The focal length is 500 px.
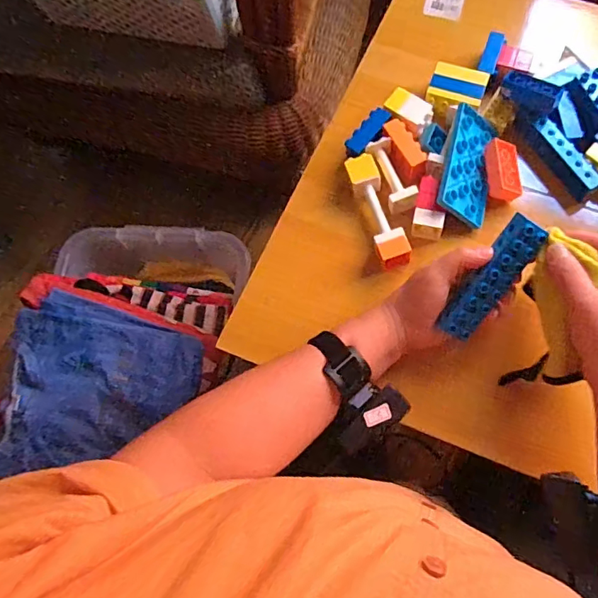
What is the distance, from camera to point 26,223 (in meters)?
1.21

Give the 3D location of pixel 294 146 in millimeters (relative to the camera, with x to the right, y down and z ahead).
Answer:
(-1, -267, 873)

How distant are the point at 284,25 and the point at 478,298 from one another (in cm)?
51.7

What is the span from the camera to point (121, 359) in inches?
28.23

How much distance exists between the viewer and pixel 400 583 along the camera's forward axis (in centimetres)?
23.0

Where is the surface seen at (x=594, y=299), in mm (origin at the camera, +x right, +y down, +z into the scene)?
(235, 0, 359)

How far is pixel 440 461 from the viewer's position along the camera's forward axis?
0.49m

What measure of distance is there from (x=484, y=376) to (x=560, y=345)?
0.311 feet

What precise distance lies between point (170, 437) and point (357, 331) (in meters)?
0.17

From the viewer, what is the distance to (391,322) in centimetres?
45.0

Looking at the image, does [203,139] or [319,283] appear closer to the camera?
[319,283]

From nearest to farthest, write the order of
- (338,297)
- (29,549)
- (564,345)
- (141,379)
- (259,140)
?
(29,549) < (564,345) < (338,297) < (141,379) < (259,140)

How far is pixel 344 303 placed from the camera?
55.3cm

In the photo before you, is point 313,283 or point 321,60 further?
point 321,60

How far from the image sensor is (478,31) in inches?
24.31

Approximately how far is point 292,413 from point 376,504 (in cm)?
14.6

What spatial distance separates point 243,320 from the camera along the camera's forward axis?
0.54 meters

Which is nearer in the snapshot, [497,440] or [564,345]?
[564,345]

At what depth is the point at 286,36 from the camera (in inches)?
28.87

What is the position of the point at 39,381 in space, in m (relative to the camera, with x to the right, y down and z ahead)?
(-0.338, 0.110, 0.733)

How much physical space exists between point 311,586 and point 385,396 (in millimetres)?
246

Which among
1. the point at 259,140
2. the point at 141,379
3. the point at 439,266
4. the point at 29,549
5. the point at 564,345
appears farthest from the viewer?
the point at 259,140

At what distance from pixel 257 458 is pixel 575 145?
472 mm
